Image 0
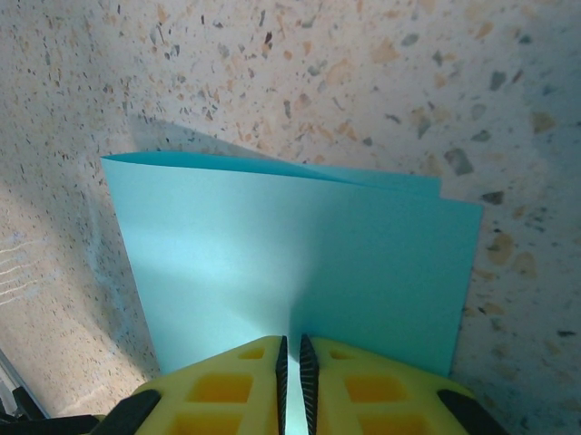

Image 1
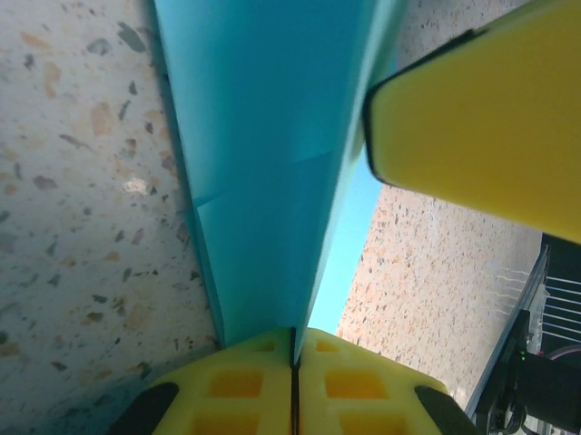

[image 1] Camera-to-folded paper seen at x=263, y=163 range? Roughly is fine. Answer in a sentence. The folded paper seen at x=263, y=163 lies at roughly 8 cm from the camera.
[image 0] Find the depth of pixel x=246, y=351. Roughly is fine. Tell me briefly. The range from the camera to pixel x=246, y=351 is 8 cm.
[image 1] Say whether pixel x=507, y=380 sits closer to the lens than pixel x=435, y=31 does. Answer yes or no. No
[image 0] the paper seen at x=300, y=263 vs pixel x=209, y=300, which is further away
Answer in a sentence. Comparing the paper seen at x=300, y=263 with pixel x=209, y=300, the object at greater depth is pixel x=209, y=300.
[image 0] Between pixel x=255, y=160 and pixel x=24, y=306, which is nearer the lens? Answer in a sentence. Between pixel x=24, y=306 and pixel x=255, y=160, the lens is nearest to pixel x=255, y=160.
